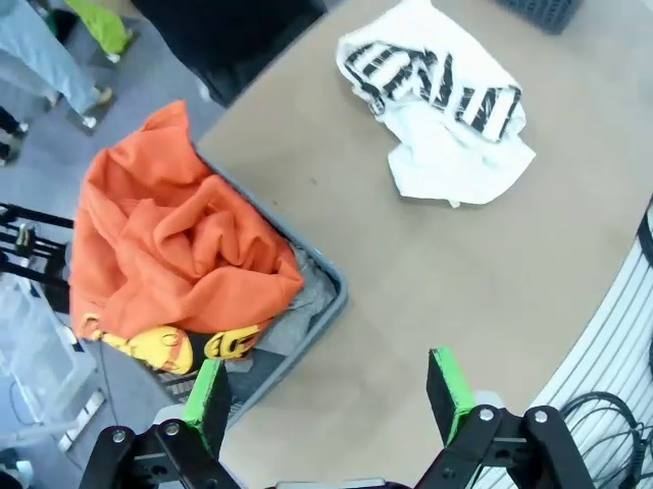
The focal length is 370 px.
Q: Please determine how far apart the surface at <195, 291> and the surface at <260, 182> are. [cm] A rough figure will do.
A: 22
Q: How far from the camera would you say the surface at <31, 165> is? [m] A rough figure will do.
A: 1.80
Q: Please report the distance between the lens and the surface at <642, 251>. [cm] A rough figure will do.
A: 51
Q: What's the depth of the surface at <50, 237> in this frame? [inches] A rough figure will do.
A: 65
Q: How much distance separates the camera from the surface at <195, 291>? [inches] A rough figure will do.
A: 13
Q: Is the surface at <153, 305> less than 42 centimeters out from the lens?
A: yes
